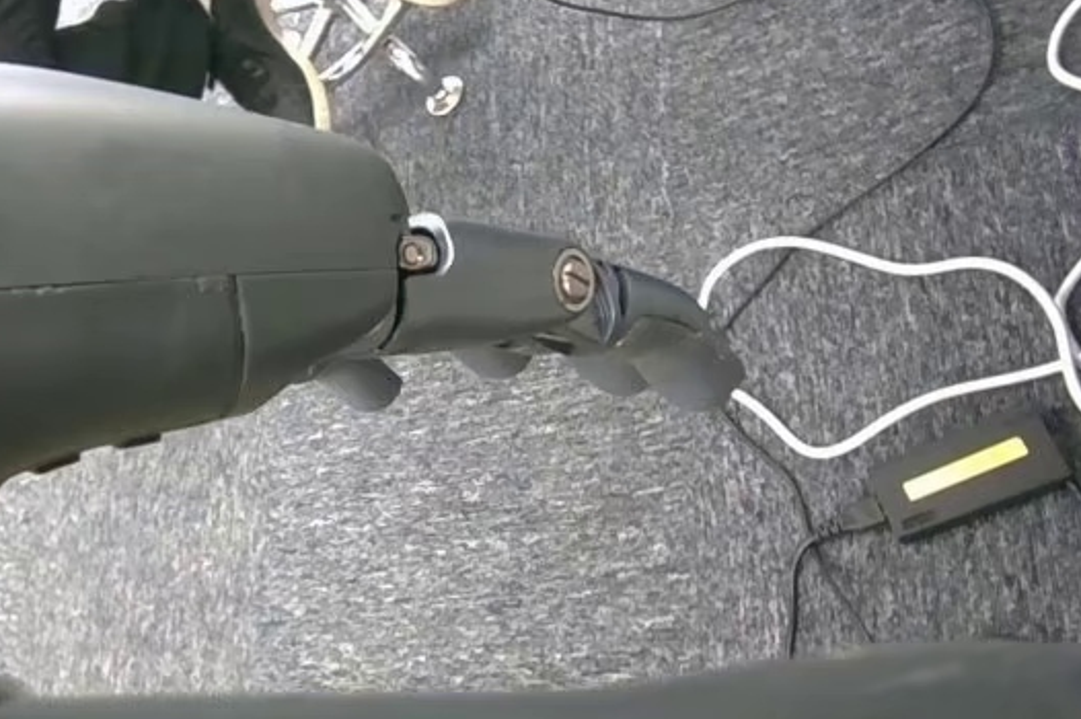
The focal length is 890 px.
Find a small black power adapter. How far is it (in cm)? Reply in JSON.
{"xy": [966, 473], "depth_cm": 44.2}
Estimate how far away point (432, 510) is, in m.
0.605
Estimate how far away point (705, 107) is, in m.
0.550
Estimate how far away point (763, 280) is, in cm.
51.7
